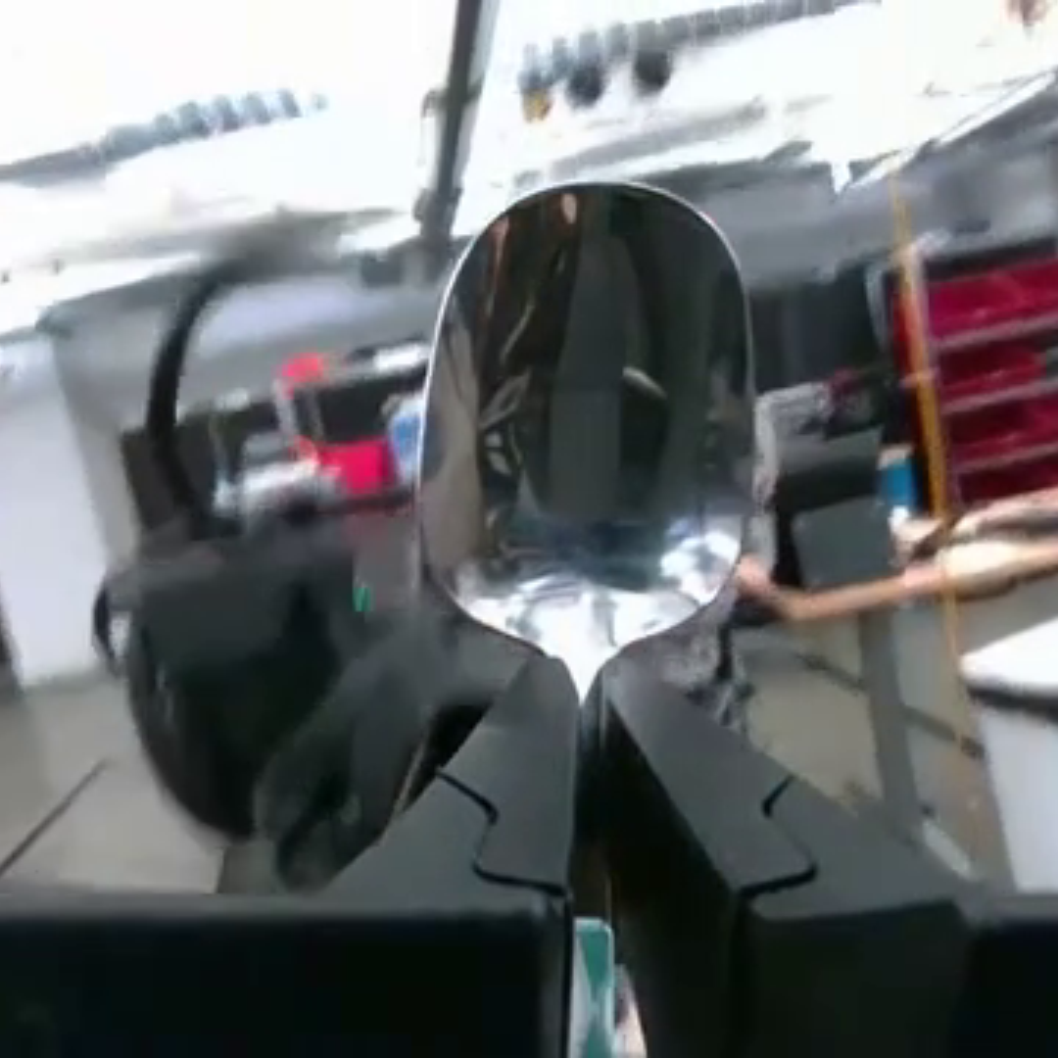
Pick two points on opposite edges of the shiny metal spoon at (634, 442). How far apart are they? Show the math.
Real size: about 3.7 cm
Endpoints: (424, 442), (750, 442)
Size in the image = 750 - 424 = 326 px
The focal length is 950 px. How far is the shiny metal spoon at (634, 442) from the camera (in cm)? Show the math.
Depth = focal length * real size / size in the image = 950 * 3.7 / 326 = 10.8 cm
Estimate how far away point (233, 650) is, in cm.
23.3
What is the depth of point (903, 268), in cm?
452.8
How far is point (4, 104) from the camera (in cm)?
337.7
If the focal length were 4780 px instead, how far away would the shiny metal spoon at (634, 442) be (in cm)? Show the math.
Depth = focal length * real size / size in the image = 4780 * 3.7 / 326 = 54.3 cm
